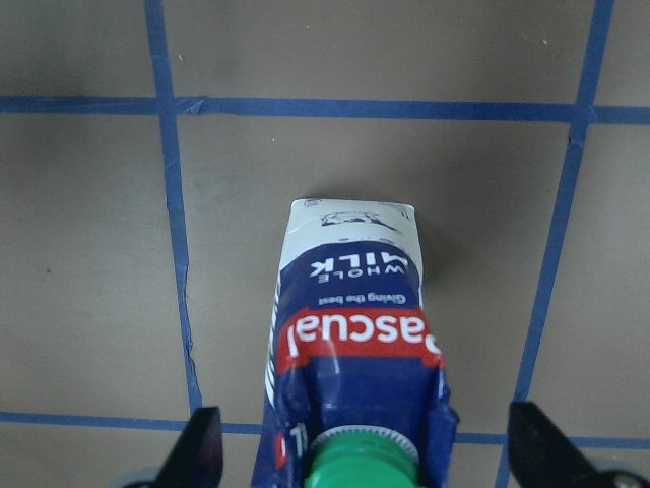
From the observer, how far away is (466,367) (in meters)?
0.332

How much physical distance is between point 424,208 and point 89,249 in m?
0.218

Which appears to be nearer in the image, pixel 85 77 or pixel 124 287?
pixel 85 77

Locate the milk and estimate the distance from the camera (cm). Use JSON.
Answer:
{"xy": [350, 305], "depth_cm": 14.1}

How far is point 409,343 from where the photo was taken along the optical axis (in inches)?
5.24

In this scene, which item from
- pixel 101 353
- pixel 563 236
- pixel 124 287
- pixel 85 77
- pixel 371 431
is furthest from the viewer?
pixel 101 353

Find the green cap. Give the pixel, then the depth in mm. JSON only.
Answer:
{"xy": [363, 460], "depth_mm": 119}

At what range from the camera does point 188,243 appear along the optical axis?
1.002 ft

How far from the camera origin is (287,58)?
0.854 feet

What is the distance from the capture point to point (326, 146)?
10.94 inches

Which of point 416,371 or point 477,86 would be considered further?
point 477,86

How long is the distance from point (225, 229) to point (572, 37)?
0.737 feet

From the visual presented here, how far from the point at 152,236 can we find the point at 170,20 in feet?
0.423

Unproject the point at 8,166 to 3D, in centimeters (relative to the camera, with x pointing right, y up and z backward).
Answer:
(-19.7, 4.8, -29.1)

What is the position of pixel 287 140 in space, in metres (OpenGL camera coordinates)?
(-0.023, 0.061, -0.277)

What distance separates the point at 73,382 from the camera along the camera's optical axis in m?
0.353

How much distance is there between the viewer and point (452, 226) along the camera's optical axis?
0.960 ft

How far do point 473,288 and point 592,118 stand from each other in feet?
0.397

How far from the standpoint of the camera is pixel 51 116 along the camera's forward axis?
278mm
